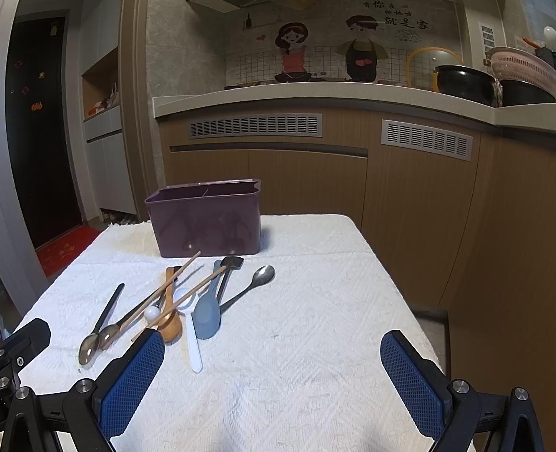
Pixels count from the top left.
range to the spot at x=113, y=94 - 1.665 m
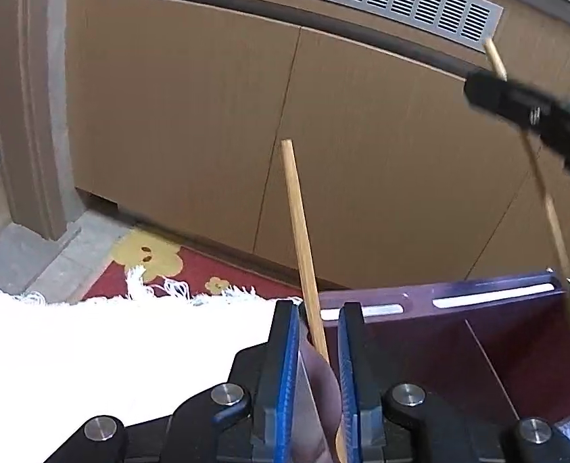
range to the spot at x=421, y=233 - 0.768 m
